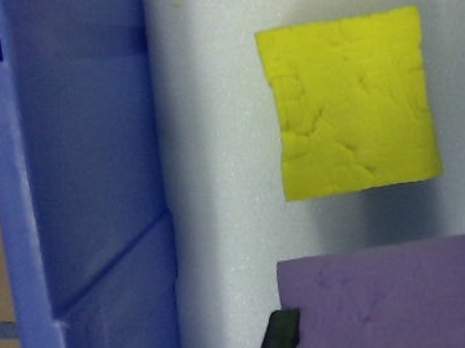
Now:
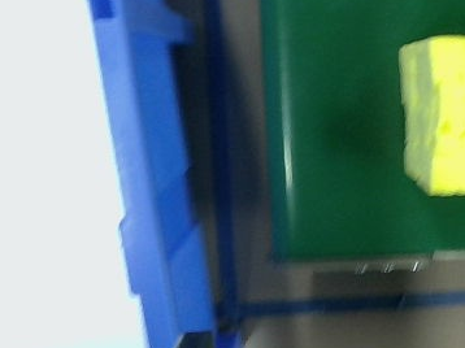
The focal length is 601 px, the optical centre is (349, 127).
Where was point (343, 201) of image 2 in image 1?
out of view
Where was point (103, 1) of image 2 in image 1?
out of view
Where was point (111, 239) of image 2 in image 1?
hidden
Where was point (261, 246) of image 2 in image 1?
out of view
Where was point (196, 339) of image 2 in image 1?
on the gripper
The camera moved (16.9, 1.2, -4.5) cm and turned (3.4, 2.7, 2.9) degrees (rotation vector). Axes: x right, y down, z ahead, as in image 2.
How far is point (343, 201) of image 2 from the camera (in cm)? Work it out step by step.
Match in image 1: out of view, so can't triangulate
Estimated depth ≈ 29.5 cm
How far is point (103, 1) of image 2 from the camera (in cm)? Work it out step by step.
Match in image 1: out of view, so can't triangulate
Estimated depth ≈ 21.1 cm
